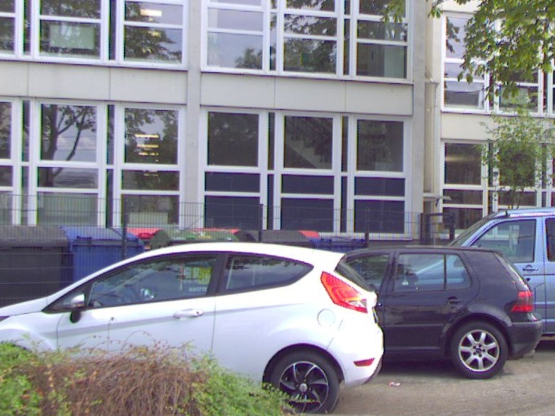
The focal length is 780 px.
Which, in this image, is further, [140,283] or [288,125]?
[288,125]

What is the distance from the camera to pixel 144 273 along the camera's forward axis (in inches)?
317

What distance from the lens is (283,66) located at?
731 inches

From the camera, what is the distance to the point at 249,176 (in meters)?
18.4

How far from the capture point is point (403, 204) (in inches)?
747

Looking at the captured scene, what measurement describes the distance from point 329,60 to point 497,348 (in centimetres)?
1168

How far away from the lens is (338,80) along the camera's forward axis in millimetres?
18672

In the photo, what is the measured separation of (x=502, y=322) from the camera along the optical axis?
8.49 meters

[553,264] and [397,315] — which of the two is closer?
[397,315]

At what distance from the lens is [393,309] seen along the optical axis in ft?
27.9

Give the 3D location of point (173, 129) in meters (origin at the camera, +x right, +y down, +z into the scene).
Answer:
(-2.61, -1.93, 20.16)

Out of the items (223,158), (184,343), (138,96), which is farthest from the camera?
(223,158)

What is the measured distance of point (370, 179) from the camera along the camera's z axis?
18.8 meters

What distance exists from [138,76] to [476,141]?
12.2 m

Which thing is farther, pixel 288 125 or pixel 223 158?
pixel 223 158

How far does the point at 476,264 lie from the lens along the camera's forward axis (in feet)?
28.0

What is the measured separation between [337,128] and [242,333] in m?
12.7

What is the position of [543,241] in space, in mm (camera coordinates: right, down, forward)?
(3643, 434, 10430)

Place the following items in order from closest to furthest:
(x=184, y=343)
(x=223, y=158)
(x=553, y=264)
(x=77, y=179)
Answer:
1. (x=184, y=343)
2. (x=553, y=264)
3. (x=77, y=179)
4. (x=223, y=158)

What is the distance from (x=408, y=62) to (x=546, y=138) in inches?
277

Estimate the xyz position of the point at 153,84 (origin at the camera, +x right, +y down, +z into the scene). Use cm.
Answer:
(-278, -269, 1800)

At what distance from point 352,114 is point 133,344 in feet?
42.7

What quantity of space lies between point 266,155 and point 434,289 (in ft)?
48.3
